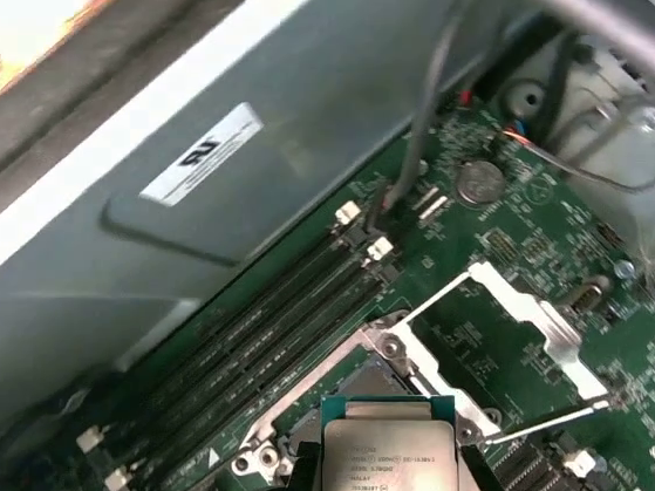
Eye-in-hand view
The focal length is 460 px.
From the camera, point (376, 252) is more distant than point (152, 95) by 13 cm.
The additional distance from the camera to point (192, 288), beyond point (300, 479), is 6 cm.
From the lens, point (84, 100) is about 7 cm away.
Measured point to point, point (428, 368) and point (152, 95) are 16 cm apart.
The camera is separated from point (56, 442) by 21 cm.
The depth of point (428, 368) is 19 cm.
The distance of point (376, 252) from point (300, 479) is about 10 cm.
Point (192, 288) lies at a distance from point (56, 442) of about 10 cm.
